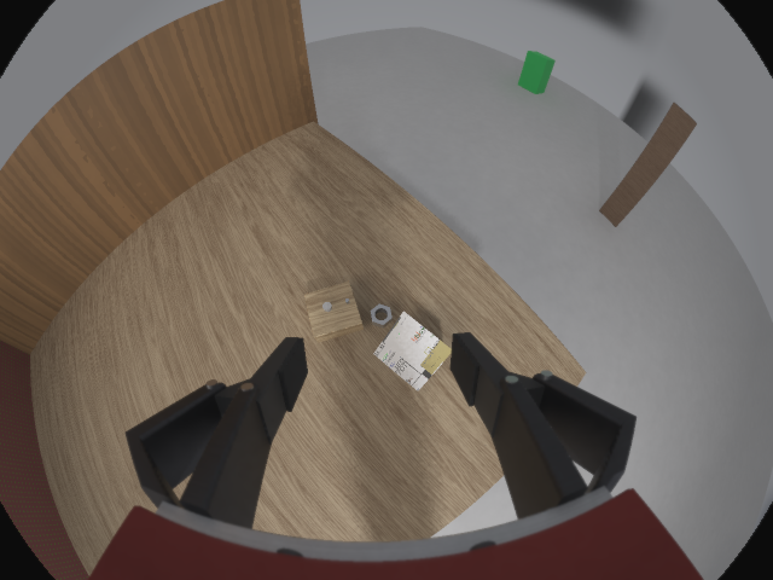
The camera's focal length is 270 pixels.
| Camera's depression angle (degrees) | 64 degrees |
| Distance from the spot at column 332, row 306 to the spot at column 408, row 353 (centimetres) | 11 cm |
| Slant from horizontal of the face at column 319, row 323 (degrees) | 0 degrees |
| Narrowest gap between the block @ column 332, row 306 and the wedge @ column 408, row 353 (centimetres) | 3 cm |
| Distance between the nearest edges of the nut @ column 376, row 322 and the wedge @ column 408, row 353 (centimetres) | 1 cm |
